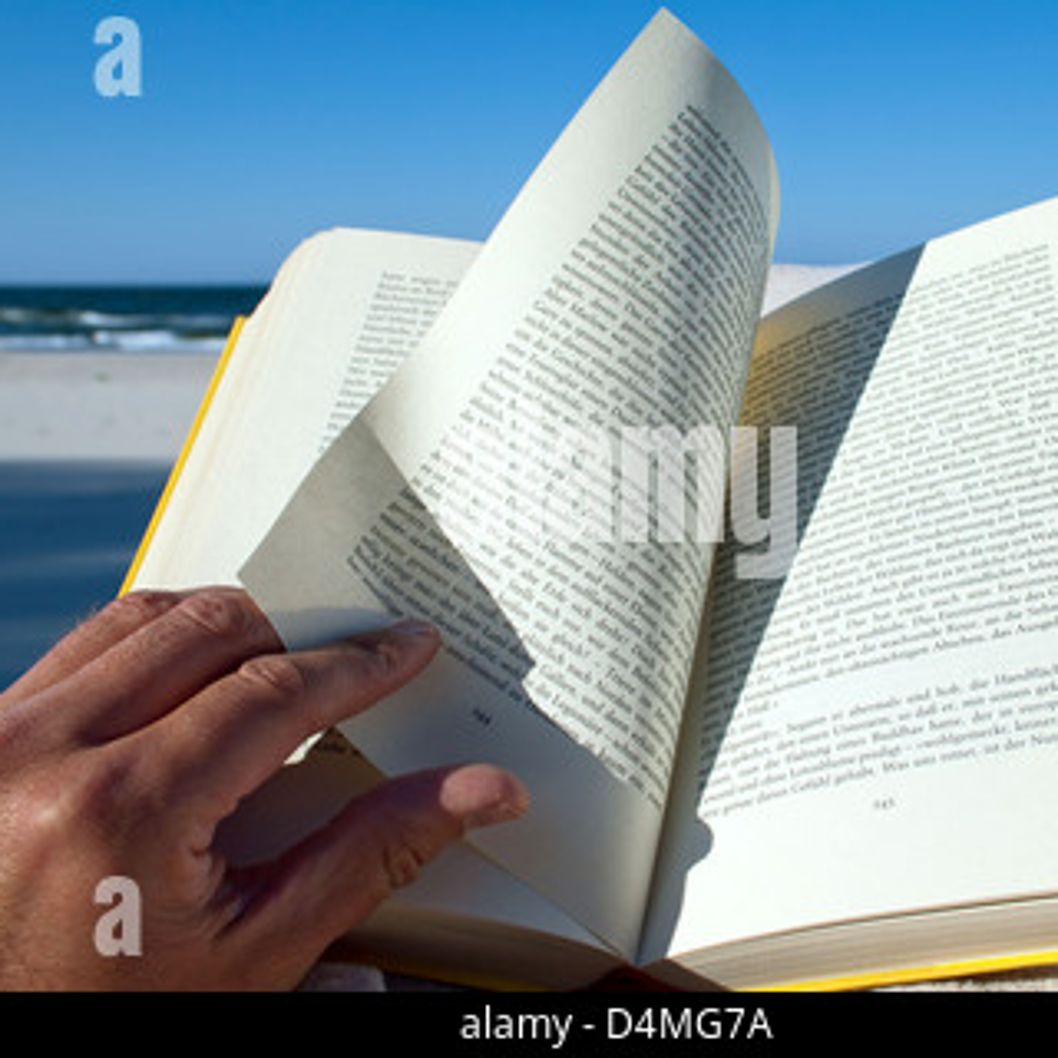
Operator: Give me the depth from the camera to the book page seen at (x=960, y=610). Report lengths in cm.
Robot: The camera is 43.5 cm from the book page seen at (x=960, y=610).
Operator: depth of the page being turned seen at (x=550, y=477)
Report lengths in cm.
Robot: Its depth is about 44.1 cm.
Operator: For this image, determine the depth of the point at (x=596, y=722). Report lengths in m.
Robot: About 0.419 m.
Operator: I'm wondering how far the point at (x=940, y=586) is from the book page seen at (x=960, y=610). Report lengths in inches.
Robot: approx 0.4 in
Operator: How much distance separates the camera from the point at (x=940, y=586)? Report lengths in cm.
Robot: It's 44.2 cm away.
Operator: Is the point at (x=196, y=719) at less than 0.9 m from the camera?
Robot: Yes
